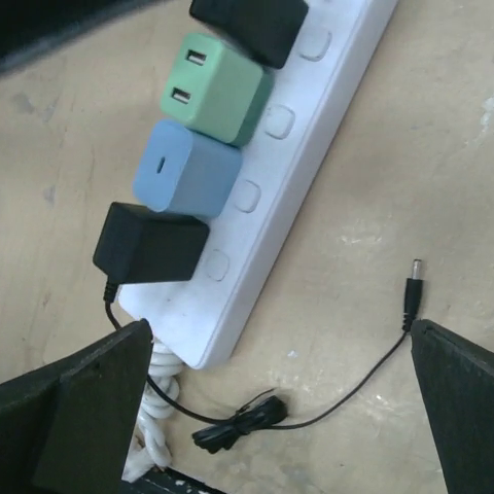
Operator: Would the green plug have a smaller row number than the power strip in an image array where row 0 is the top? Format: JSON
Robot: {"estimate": "yes"}
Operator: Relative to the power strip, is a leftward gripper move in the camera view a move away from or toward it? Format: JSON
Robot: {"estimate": "toward"}
